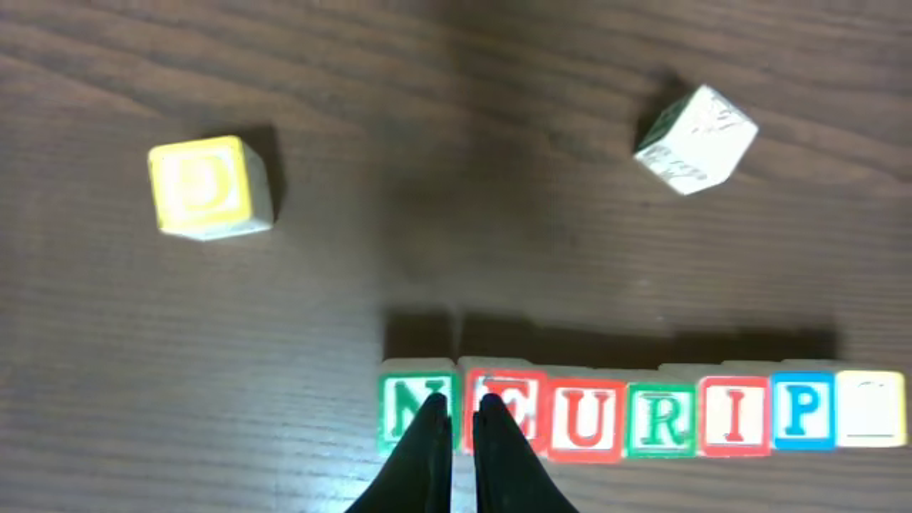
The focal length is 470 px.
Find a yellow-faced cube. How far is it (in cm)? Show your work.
Location: (872, 411)
Opposite edges: (872, 371), (872, 446)
Size in the image = 446 - 371 = 75 px
Physical size ≈ 3.0 cm
Distance = focal length · physical size / size in the image = 470 · 3.0 / 75 = 18.8 cm
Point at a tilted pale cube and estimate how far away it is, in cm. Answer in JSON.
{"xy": [694, 138], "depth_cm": 18.4}
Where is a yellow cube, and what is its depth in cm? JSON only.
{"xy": [213, 185], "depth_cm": 16.0}
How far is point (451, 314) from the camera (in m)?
0.198
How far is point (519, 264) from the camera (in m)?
0.203
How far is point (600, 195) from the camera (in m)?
0.209
